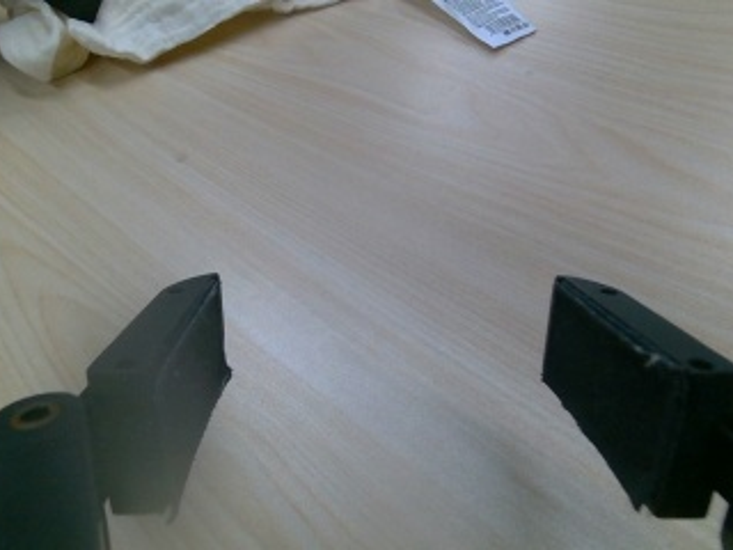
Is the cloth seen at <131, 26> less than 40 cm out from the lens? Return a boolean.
True
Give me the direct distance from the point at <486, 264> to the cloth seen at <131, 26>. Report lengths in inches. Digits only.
9.7
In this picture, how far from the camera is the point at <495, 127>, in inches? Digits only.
8.1
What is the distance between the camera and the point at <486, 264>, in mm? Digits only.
166
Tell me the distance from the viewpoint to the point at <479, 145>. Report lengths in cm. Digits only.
20.1
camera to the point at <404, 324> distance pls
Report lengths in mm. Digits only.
156
